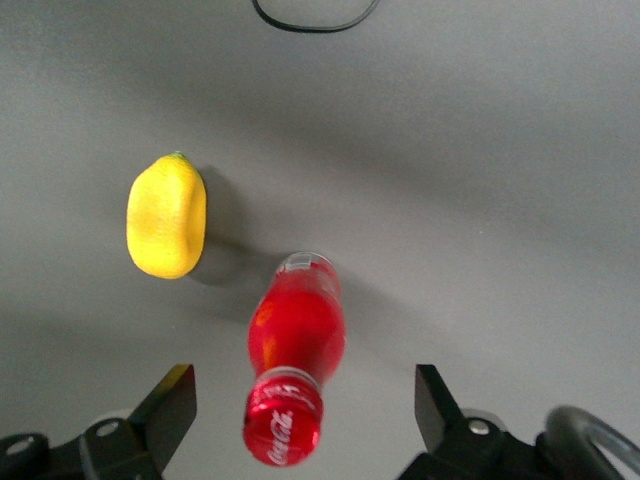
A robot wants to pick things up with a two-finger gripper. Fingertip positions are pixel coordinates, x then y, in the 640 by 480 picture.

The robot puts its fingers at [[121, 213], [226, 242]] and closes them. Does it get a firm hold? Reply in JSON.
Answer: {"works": true}

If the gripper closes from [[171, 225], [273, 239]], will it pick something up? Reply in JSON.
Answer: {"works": false, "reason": "finger_hits_object"}

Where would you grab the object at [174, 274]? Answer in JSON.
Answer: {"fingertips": [[123, 212], [225, 226]]}

